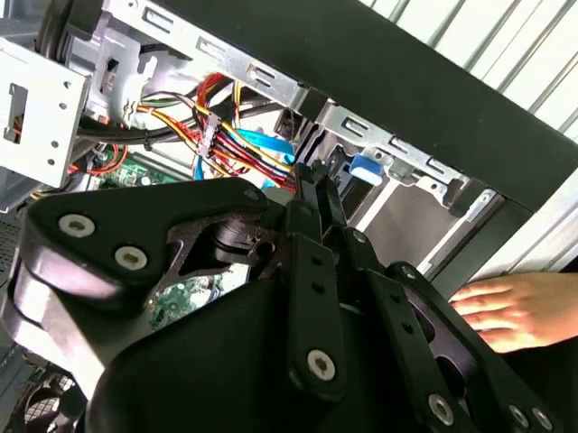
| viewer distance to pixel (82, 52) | 28.0 centimetres |
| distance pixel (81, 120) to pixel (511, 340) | 47.3 centimetres |
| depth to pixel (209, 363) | 6.3 centimetres |
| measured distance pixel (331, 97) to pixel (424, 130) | 4.4 centimetres |
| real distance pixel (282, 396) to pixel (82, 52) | 31.6 centimetres |
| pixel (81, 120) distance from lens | 22.4 centimetres |
